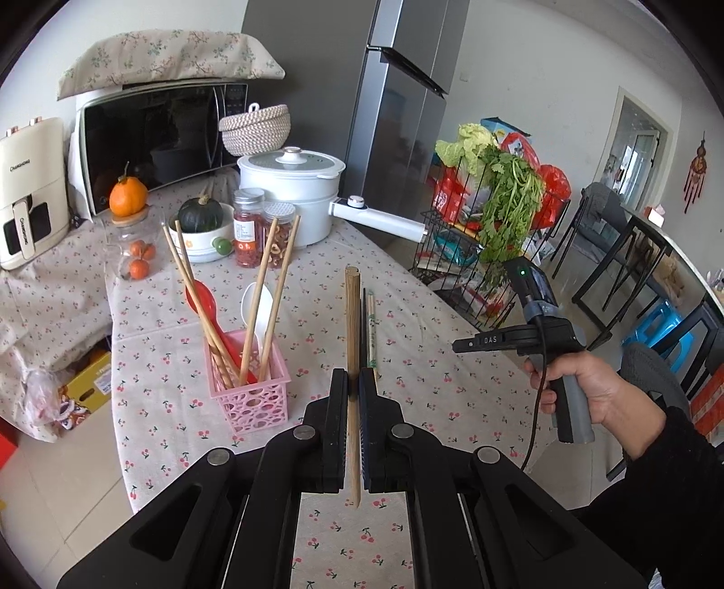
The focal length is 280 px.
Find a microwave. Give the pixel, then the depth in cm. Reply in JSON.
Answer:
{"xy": [159, 136], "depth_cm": 42.1}

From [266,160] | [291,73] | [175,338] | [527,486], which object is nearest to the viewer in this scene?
[527,486]

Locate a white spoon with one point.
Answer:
[264, 308]

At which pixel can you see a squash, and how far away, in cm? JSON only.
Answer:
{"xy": [202, 227], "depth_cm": 47.1}

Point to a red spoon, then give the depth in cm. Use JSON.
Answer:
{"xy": [199, 295], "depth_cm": 24.1}

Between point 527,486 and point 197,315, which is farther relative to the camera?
point 197,315

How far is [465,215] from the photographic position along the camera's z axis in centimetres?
57.8

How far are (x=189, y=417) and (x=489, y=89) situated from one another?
3.344m

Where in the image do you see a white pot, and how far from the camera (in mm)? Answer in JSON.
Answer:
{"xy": [294, 190], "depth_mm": 487}

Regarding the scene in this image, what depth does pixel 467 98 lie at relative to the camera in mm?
2163

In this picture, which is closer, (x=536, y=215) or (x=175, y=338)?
(x=175, y=338)

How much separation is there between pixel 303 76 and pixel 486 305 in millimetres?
848

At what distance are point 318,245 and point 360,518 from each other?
1.788ft

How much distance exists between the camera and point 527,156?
41.7 centimetres

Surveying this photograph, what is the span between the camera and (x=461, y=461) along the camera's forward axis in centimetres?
7.0

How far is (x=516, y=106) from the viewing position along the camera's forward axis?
75.30 inches

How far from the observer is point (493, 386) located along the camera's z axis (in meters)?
0.385

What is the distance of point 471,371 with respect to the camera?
1.334ft

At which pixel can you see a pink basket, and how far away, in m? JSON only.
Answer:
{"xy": [251, 394], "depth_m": 0.242}

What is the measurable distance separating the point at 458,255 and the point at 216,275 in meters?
0.539

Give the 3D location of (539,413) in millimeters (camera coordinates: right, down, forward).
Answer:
(299, 173, 349)

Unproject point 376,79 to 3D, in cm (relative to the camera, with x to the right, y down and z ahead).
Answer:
(6.0, -60.5, 55.8)

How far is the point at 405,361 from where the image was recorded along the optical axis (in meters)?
0.414
